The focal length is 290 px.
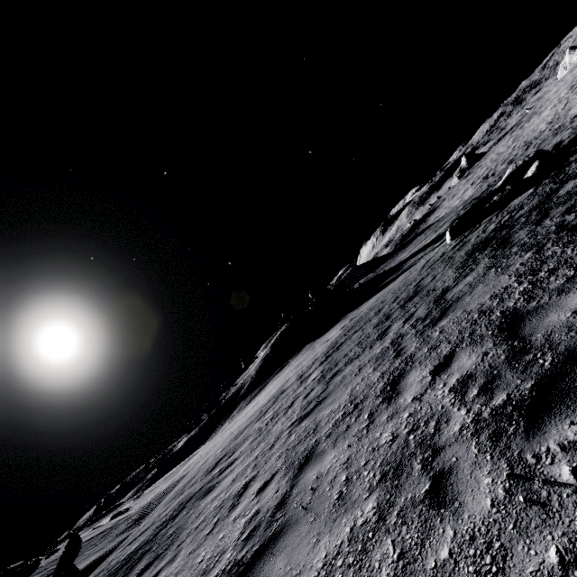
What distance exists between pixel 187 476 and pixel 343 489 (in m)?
13.9

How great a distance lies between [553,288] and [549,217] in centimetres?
434

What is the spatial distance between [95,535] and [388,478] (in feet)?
63.0

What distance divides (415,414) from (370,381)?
240 centimetres

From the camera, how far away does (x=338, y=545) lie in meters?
3.01

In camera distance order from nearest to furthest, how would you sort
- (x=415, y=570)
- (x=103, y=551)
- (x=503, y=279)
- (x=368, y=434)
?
1. (x=415, y=570)
2. (x=368, y=434)
3. (x=503, y=279)
4. (x=103, y=551)

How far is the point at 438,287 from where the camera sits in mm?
9180

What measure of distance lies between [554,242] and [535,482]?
210 inches

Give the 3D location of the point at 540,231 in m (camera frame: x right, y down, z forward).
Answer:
(5.94, -1.35, 6.80)

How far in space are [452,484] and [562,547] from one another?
3.16 feet

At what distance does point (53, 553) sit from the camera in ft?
50.2

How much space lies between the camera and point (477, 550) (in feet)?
6.69

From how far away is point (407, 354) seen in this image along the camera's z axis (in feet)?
20.2

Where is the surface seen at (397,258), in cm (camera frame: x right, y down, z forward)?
(1432, -398, 3803)

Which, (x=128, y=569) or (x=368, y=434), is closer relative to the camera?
(x=368, y=434)

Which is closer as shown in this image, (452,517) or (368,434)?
(452,517)

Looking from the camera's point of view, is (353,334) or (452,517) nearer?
(452,517)

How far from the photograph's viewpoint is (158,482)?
2008 cm

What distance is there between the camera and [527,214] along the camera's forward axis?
9008mm

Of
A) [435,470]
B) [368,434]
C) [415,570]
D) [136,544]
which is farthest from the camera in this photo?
[136,544]

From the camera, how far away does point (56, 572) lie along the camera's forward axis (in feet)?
39.8

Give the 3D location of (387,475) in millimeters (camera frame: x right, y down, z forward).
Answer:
(1160, 2197, 3389)

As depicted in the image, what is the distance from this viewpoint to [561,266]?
15.2 ft
